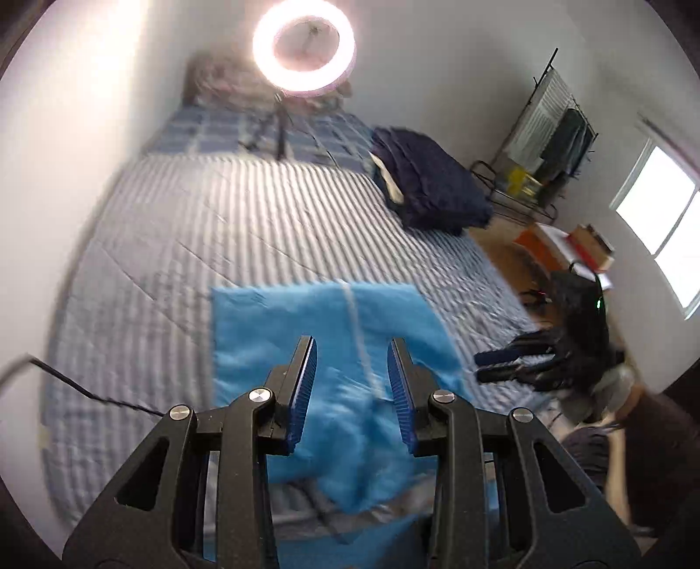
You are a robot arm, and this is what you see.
Estimate the distance between the camera and the spot at pixel (404,93). (in inches) Answer: 59.8 in
How far does the spot at pixel (294,208) lie from the point of view of this shot in inches? Answer: 22.0 in
Tell me if the spot at pixel (543,295) is nearer to the camera than 40 in. Answer: no
the depth at the spot at pixel (398,113) in inches? Answer: 64.7 in
